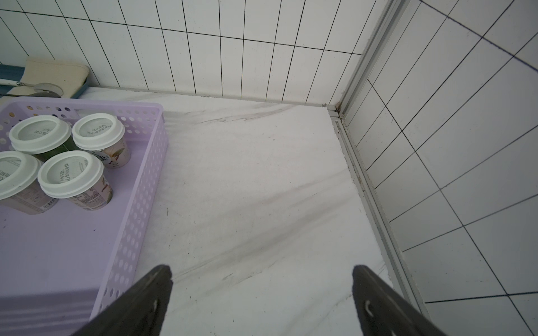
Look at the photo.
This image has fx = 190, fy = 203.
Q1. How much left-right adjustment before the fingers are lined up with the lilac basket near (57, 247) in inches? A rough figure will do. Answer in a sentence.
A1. Relative to the jaws, the side-to-side position of the lilac basket near (57, 247) is 12 in left.

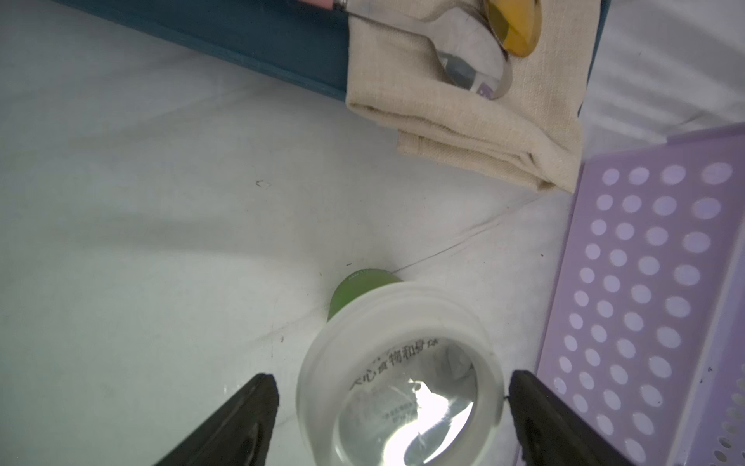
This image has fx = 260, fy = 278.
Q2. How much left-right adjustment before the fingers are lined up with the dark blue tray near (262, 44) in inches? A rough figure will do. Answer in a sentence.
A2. Relative to the jaws, the side-to-side position of the dark blue tray near (262, 44) is 2 in left.

